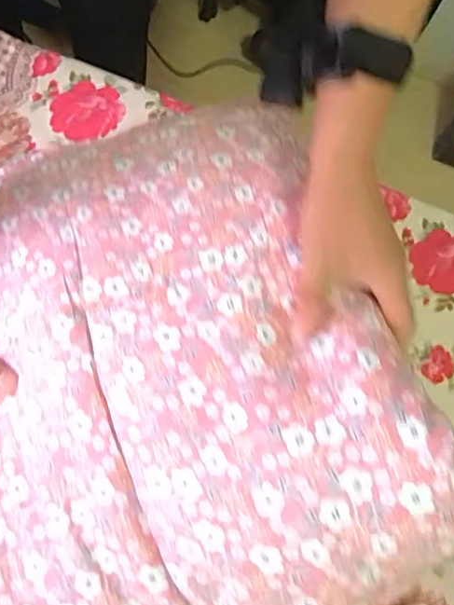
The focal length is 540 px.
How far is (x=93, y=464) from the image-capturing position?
1.138 ft

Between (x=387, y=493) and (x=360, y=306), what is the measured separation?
11.8 cm

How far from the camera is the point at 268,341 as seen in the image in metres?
0.35

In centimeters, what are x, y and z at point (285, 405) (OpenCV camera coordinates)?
(3.4, 6.0, 33.1)

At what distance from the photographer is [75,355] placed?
365 millimetres

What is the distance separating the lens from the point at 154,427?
340mm

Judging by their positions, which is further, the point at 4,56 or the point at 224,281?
the point at 4,56

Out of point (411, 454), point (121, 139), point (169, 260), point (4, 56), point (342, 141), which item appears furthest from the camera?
point (4, 56)

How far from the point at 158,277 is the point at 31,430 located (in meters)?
0.13

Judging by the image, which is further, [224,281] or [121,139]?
[121,139]

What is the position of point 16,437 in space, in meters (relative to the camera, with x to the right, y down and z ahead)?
(-0.149, 0.094, 0.384)

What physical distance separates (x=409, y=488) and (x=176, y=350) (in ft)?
0.50

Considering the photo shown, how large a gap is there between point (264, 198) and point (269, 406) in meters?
0.16

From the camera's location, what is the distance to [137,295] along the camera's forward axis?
14.80 inches

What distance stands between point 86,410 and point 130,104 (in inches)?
16.26

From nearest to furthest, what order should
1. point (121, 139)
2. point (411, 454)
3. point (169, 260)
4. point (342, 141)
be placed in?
point (411, 454) → point (342, 141) → point (169, 260) → point (121, 139)

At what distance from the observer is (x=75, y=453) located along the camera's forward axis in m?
0.35

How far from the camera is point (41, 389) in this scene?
0.37 metres

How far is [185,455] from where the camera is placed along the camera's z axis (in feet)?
1.09

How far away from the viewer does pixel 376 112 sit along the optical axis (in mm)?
339

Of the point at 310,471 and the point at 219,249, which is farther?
the point at 219,249

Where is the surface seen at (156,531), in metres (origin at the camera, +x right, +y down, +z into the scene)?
(-0.044, 0.137, 0.342)

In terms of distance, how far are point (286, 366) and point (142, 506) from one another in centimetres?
12.3
